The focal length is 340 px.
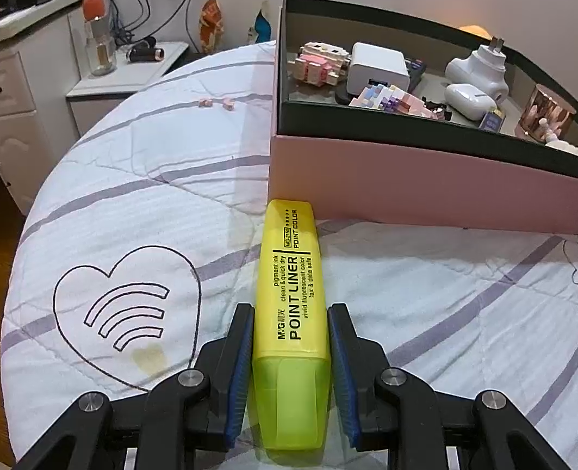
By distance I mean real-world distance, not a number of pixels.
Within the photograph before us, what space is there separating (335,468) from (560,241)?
0.646 ft

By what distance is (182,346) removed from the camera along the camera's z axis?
11.2 cm

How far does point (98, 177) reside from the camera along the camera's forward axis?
6.41 inches

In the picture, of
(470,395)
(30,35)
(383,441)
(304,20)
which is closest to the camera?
(383,441)

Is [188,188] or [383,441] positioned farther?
[188,188]

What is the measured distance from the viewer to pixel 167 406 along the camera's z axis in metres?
0.066

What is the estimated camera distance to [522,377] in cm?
11.1

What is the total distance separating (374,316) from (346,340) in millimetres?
37

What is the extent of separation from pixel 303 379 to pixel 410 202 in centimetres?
9.7

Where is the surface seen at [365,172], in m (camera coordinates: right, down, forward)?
(0.033, -0.027, 0.139)

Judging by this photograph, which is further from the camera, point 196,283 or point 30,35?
point 30,35

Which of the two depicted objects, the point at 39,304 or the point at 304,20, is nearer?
the point at 39,304

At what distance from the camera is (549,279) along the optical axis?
148 millimetres

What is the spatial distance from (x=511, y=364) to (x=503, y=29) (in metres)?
1.352

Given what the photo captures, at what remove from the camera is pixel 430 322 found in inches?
5.05

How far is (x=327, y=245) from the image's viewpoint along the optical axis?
0.492ft

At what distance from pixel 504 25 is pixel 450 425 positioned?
1408mm

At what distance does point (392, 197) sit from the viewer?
15.0 centimetres

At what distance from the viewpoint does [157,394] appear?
0.227 ft

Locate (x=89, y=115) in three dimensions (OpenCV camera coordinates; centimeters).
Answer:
(-61.1, -36.5, 85.1)

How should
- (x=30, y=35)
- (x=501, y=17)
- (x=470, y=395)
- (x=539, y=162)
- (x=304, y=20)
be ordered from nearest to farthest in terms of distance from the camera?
1. (x=470, y=395)
2. (x=539, y=162)
3. (x=304, y=20)
4. (x=30, y=35)
5. (x=501, y=17)

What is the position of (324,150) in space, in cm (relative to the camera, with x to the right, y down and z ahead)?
(1.4, -3.4, 13.1)

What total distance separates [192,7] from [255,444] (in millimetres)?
1248
